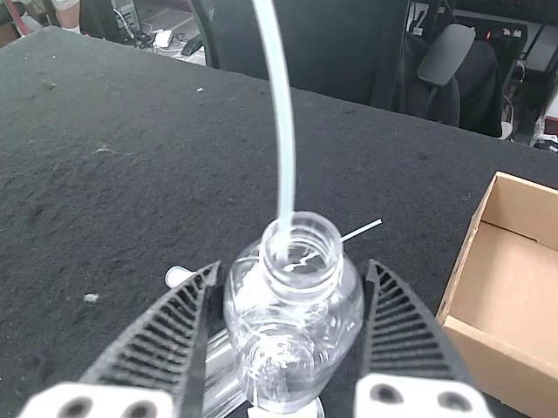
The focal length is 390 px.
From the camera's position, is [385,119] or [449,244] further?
[385,119]

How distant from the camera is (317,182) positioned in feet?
1.224

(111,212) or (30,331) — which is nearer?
(30,331)

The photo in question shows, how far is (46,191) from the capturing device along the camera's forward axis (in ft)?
1.230

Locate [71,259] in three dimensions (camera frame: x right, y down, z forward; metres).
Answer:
(-0.163, 0.044, 0.318)

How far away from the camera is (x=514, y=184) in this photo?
29.8 cm

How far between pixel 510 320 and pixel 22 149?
475 mm

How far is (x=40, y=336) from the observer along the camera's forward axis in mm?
275

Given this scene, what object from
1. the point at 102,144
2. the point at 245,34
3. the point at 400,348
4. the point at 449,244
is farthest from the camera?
the point at 245,34

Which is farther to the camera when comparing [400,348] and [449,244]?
[449,244]

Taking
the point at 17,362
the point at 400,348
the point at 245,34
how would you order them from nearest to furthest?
the point at 400,348 → the point at 17,362 → the point at 245,34

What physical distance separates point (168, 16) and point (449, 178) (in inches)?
83.04

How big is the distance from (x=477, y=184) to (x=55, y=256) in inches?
14.61

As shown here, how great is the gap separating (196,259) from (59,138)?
23.4 cm

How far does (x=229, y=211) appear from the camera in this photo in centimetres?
35.1

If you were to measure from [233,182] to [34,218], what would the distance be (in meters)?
0.178

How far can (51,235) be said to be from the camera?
0.336 metres

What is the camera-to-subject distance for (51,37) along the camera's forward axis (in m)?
0.605

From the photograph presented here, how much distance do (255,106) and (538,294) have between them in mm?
328

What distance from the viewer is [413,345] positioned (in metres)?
0.093

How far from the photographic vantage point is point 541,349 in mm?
260

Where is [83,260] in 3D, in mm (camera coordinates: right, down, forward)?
(-152, 45, 316)

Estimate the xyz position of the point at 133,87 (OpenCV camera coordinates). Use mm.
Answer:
(-176, -146, 497)
